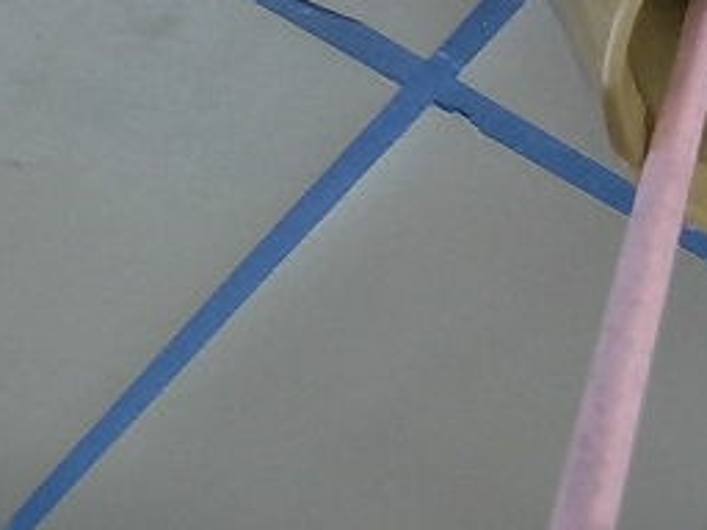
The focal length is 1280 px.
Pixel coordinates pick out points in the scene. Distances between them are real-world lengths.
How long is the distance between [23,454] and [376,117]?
6.86 inches

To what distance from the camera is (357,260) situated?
1.263 ft

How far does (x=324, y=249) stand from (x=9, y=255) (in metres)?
0.090

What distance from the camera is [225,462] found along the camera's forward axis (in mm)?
445

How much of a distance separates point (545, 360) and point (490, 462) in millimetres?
55

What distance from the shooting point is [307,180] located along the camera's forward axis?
1.183 ft

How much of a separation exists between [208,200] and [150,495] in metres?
0.138

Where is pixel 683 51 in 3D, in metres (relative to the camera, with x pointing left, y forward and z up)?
(-0.053, 0.204, 0.034)

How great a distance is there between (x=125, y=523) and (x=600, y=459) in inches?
12.55

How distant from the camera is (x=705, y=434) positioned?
46.8cm

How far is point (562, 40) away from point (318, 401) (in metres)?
0.154

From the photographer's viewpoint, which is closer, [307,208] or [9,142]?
[9,142]

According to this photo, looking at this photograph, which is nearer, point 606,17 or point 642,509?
point 606,17

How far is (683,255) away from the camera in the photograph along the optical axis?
0.402 meters

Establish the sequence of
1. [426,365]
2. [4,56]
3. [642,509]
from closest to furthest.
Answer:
[4,56]
[426,365]
[642,509]

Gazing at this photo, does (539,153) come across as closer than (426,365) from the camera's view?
Yes

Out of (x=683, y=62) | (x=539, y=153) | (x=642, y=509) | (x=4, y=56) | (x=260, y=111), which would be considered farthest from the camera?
(x=642, y=509)

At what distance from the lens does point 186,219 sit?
36.5 centimetres

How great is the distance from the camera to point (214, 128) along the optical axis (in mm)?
343

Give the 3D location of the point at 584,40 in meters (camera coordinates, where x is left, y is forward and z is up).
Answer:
(-0.035, 0.192, 0.034)

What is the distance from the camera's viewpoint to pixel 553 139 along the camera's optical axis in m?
0.361

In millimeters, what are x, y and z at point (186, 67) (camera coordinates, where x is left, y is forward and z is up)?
(43, 329, 51)

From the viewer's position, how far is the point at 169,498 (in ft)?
1.492
